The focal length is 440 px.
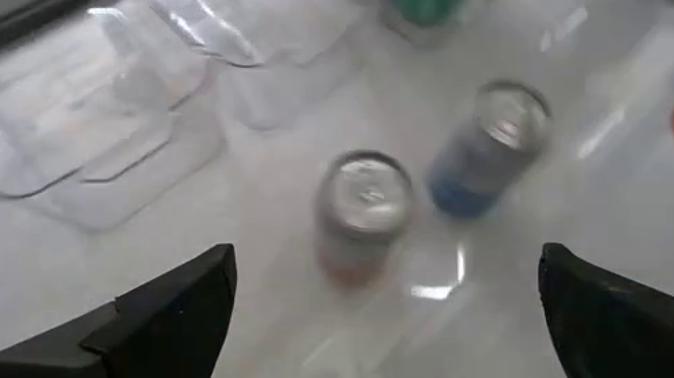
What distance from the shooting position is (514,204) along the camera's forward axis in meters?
0.400

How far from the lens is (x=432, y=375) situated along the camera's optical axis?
341mm

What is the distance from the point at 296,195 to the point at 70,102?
235mm

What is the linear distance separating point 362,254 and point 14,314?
0.925 ft

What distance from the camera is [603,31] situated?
0.489 m

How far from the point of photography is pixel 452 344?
0.350 meters

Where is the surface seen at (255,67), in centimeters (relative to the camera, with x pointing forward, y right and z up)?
(44.6, -8.2, 12.3)

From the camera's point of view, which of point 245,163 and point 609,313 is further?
point 245,163

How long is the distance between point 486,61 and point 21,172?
18.08 inches

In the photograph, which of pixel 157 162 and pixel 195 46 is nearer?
pixel 157 162

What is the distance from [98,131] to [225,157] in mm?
121

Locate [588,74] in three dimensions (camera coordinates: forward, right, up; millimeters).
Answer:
(464, 271, 124)

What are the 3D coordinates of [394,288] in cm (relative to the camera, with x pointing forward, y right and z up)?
(36.6, 4.8, -8.4)

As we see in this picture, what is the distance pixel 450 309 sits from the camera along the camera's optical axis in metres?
0.361

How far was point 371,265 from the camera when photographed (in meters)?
0.315

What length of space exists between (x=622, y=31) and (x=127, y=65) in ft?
1.770

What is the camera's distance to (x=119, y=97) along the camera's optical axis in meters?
0.426

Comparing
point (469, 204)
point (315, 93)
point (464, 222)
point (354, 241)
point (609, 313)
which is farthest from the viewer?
point (315, 93)

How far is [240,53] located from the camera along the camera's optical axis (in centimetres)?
45.2

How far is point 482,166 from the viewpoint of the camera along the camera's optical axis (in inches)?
11.81

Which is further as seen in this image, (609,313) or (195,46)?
(195,46)

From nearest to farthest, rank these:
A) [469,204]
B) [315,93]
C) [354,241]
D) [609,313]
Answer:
[609,313]
[354,241]
[469,204]
[315,93]

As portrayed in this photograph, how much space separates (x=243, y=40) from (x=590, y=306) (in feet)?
1.447
